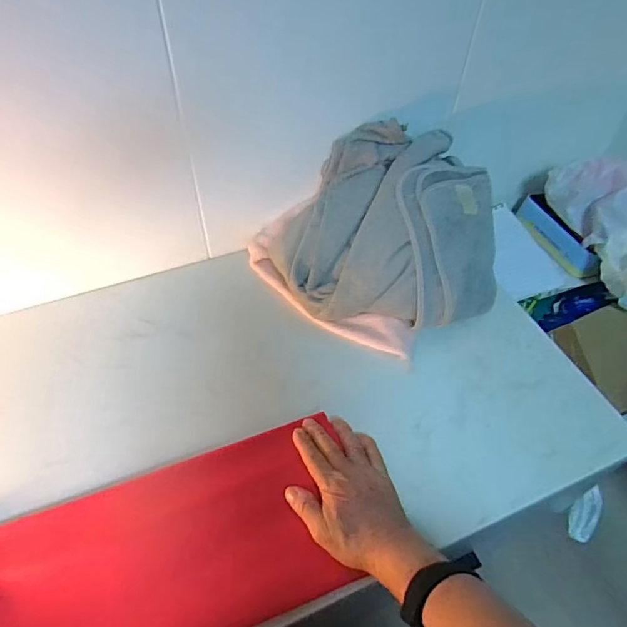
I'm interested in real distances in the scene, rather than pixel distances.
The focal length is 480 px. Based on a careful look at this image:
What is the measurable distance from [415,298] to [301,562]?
339mm

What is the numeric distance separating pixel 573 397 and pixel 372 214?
34.8cm

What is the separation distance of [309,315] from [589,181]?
20.57 inches

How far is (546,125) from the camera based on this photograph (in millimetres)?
872

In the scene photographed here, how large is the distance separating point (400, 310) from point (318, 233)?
15.2cm

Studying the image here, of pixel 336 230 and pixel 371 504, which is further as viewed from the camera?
pixel 336 230

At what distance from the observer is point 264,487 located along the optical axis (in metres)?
0.513

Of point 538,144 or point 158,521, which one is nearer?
point 158,521

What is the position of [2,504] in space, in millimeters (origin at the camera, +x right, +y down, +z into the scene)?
(-328, 202, 507)

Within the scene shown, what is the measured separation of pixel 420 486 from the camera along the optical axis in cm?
52.8

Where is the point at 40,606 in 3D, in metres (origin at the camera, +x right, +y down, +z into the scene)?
(-0.250, 0.268, 0.439)

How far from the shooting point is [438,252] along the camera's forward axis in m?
0.619

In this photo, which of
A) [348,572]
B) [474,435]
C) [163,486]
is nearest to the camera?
[348,572]

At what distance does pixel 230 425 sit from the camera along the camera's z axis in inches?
22.36

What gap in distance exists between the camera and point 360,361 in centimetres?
62.7

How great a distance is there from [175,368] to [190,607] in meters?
0.264

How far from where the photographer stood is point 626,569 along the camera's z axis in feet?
3.076

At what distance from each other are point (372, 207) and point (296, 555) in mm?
433

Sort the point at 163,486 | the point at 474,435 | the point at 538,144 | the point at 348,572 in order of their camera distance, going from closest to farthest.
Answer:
the point at 348,572 → the point at 163,486 → the point at 474,435 → the point at 538,144

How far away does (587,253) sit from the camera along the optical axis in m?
0.799

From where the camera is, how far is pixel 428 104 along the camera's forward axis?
2.286 feet

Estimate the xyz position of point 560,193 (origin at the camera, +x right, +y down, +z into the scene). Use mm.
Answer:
(412, -200, 799)
